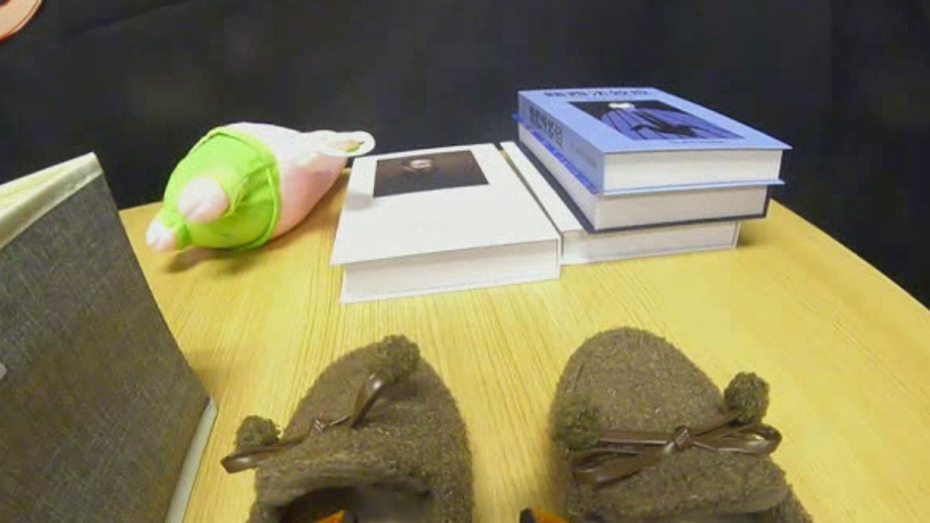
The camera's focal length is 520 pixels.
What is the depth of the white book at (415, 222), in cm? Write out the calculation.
Real span ≈ 16.3 cm
Opposite edges: (336, 232), (540, 208)
Span in pixels = √((540 - 336)² + (232 - 208)²) = 205 px
Distance from the camera = focal length · real span / span in pixels = 520 · 16.3 / 205 = 41.3 cm
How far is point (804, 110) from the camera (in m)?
0.619
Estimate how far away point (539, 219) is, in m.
0.384
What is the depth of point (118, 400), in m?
0.177
